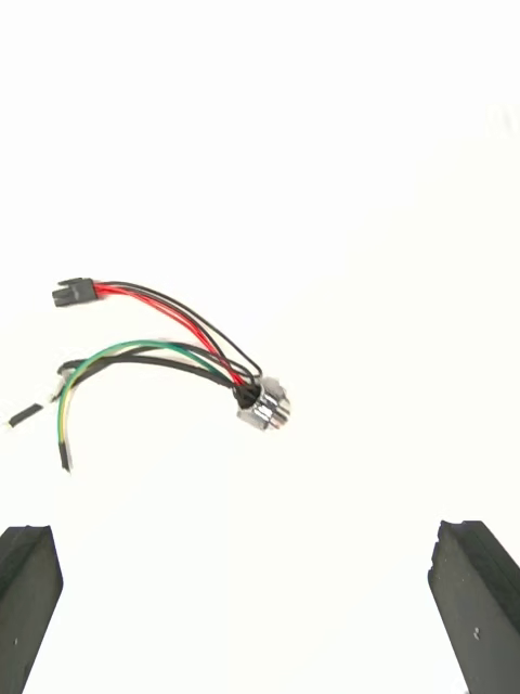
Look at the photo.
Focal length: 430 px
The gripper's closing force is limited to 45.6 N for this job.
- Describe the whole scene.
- A bundle of colored wires lies on a plain, bright white surface, with a shiny metal connector at one end and a dark plug on one branch at the other. Two dark gripper fingers reach in from the lower left and lower right corners. The rest of the surface looks mostly empty.
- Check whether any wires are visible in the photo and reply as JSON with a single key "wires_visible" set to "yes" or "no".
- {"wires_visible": "yes"}
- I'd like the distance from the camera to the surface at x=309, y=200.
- 306 mm
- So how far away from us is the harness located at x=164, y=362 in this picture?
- 276 mm
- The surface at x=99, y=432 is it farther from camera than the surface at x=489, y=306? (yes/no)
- no
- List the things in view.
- A wire bundle with a metal connector and a black plug, a white surface, and two dark gripper fingers.
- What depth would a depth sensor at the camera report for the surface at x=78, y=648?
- 284 mm
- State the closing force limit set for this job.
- 45.6 N
